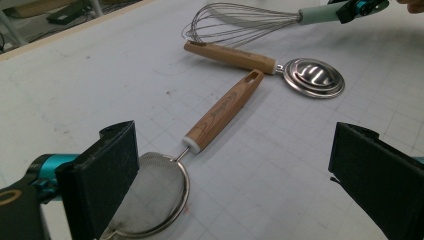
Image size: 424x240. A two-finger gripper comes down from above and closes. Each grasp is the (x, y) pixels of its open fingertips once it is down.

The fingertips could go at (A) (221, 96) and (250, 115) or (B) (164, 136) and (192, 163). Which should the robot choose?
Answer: A

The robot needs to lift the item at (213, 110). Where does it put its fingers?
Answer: [[212, 102], [246, 119]]

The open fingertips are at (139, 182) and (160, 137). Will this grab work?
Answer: Yes

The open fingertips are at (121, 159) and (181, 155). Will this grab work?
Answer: No

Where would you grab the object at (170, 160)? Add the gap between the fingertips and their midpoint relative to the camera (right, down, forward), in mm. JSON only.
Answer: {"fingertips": [[128, 180], [172, 137]], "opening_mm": 55, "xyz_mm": [-55, 34, 198]}

